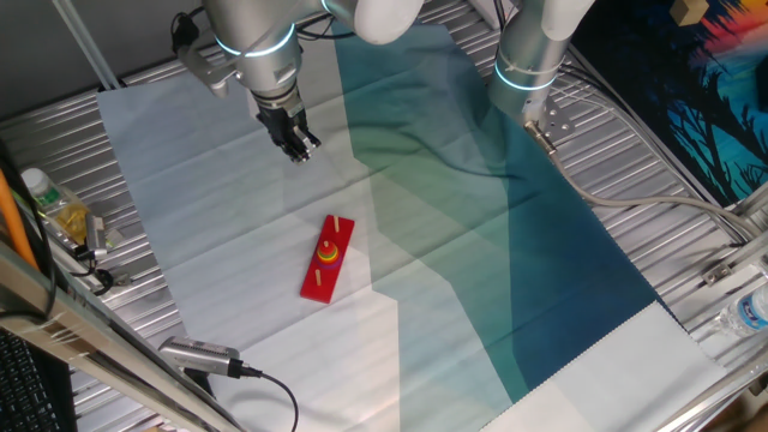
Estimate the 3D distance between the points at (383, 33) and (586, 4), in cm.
47.3
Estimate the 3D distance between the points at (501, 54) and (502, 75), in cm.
4.2
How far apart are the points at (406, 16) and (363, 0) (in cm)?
6.2
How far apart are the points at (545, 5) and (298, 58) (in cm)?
42.8
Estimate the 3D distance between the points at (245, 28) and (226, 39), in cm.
3.7
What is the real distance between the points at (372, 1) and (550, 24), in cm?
45.6
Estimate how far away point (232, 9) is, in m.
0.612
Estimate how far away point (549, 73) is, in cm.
106.1
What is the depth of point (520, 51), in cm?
101.5
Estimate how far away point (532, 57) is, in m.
1.013
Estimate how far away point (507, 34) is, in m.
1.029
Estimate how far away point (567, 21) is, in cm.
93.7
